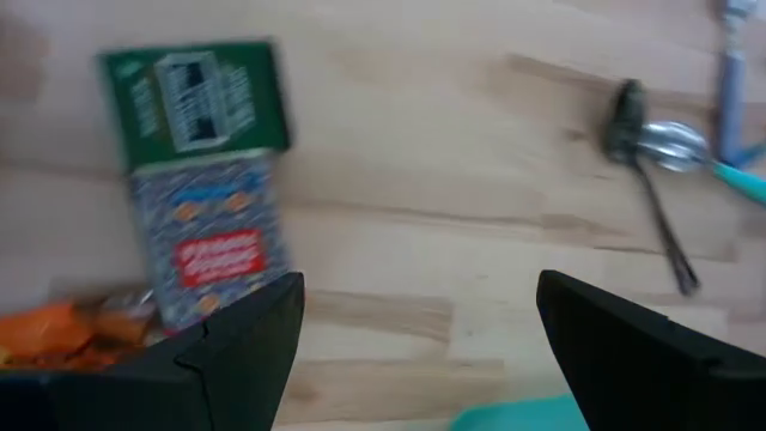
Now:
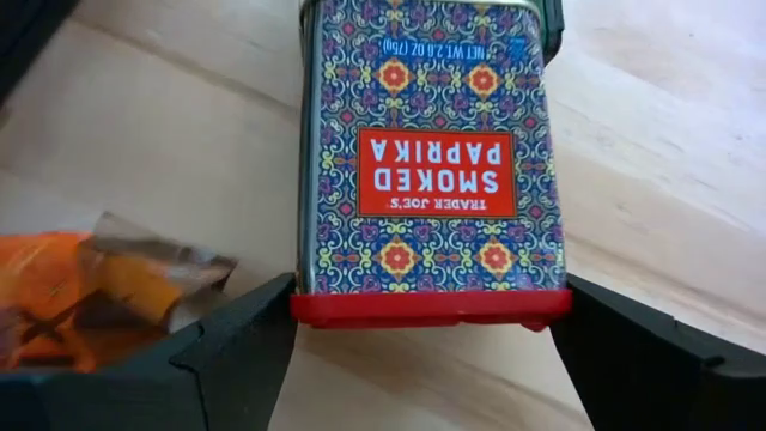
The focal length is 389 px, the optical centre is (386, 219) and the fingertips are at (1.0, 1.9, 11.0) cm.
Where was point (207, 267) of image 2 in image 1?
[148, 304]
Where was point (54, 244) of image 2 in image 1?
[56, 314]
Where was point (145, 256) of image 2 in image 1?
[114, 309]
